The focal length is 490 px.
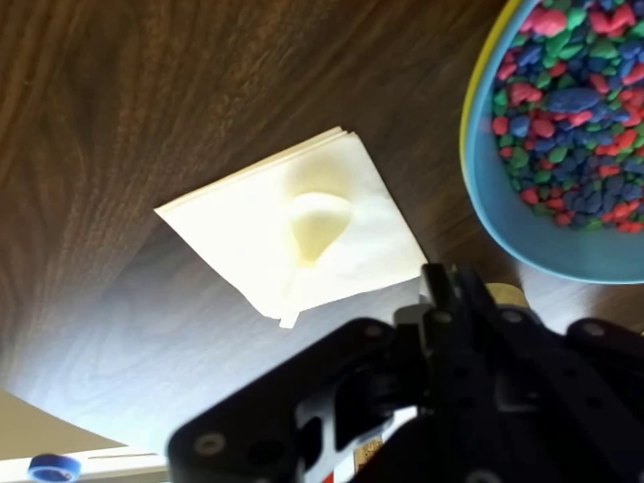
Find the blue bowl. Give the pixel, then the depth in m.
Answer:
(594, 257), 0.221 m

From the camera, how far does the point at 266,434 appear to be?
0.088m

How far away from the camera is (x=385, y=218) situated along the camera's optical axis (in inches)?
11.46

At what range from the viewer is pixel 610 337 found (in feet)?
0.366

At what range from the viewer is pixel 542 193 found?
0.693 feet

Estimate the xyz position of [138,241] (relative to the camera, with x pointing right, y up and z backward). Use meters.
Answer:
(-0.111, 0.000, -0.309)

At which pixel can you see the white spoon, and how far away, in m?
[320, 225], 0.288 m

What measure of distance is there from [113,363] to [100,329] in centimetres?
5.0

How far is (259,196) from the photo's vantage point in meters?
0.280

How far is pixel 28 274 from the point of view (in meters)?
0.332

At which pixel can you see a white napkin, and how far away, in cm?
[373, 257], 31.7 cm

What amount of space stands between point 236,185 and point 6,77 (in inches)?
4.41

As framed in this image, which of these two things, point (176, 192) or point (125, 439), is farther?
point (125, 439)

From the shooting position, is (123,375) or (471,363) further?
(123,375)

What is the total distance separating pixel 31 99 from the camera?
24.0 centimetres

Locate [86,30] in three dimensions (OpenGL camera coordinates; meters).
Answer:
(-0.099, 0.089, -0.216)

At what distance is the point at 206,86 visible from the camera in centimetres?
23.3

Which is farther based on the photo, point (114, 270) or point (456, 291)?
point (114, 270)

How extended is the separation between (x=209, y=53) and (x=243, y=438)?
18.2 centimetres

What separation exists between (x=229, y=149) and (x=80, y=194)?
0.091m
